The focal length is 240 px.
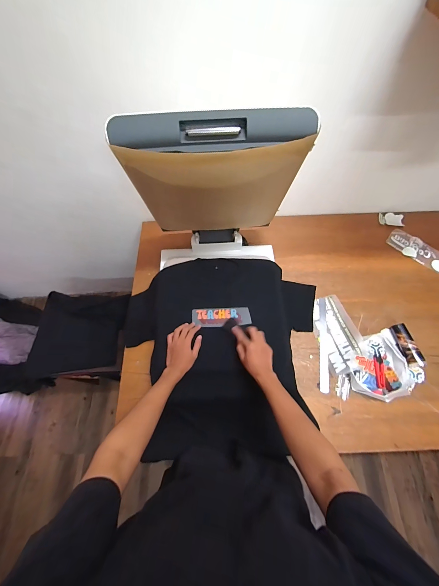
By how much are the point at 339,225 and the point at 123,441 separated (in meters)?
1.163

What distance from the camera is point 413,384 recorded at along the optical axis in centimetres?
78.3

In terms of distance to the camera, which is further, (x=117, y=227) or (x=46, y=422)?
(x=117, y=227)

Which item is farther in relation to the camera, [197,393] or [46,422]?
[46,422]

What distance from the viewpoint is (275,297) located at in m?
0.786

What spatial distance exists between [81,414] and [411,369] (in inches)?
64.54

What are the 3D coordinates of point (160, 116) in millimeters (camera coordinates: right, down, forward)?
(-110, -331, 449)

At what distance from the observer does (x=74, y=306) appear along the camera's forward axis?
103.8cm

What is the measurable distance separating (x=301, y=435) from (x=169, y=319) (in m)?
0.470

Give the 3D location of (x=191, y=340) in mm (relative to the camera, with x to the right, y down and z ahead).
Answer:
(-83, 139, 701)

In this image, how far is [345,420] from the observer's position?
73.4 cm

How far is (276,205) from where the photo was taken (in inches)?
29.98

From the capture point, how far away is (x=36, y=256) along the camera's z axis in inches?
64.53

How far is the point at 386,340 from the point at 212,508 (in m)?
0.761

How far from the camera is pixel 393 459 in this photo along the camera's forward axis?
1.346m

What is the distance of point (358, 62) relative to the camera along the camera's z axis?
64.7cm

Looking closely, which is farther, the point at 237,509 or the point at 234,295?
the point at 234,295

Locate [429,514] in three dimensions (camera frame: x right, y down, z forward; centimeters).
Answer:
(109.3, 115.3, 125.1)

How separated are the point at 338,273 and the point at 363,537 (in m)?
0.819

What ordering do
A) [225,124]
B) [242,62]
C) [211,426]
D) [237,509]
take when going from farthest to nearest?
[242,62] > [211,426] > [225,124] > [237,509]

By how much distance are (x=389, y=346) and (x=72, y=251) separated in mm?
1910

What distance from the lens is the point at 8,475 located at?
1.307m

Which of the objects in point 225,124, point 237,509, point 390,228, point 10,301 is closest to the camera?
point 237,509
